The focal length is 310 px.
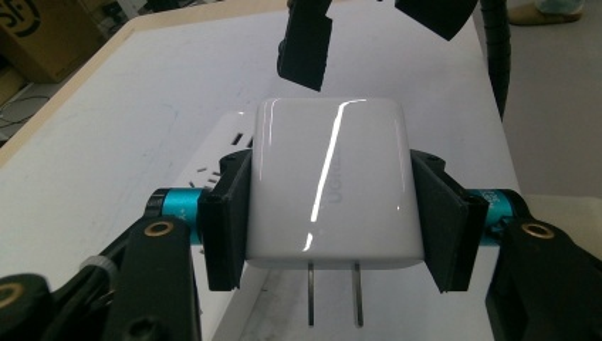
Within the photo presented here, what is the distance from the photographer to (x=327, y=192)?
0.297 ft

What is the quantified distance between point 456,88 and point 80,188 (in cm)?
36.0

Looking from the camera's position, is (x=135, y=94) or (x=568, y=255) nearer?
(x=568, y=255)

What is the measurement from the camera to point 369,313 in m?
0.17

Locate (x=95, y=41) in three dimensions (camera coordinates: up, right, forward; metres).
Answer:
(0.981, -1.566, 2.328)

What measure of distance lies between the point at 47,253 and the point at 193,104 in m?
0.19

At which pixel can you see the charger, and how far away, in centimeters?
(330, 185), 9.1 centimeters

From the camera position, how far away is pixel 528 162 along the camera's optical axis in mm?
893

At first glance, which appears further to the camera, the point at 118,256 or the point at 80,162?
the point at 80,162

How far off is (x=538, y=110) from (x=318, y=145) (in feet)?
3.95

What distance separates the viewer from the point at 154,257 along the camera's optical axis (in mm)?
61

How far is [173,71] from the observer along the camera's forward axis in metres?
0.40

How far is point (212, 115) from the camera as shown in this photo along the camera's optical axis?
31.8cm

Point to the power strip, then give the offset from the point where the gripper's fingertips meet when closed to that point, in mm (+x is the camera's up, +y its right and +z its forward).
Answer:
(222, 138), offset (33, -73, 132)

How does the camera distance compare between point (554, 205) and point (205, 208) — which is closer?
point (205, 208)

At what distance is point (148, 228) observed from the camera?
70 mm

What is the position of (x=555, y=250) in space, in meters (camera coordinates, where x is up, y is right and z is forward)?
(-0.017, 0.053, 0.063)

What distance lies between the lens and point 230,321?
16.7 cm

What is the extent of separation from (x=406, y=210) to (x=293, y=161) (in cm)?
3.6
